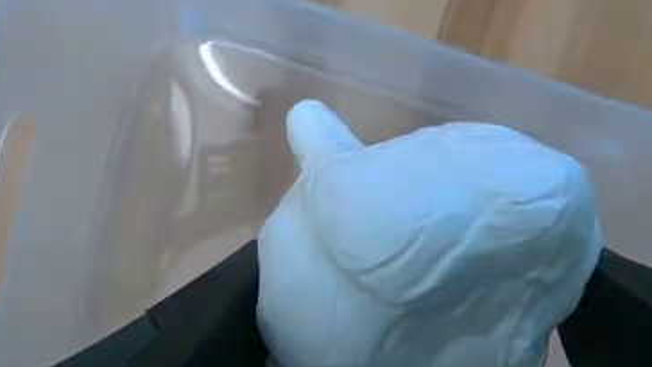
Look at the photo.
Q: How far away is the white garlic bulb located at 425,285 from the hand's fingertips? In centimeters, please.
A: My estimate: 3.6 centimetres.
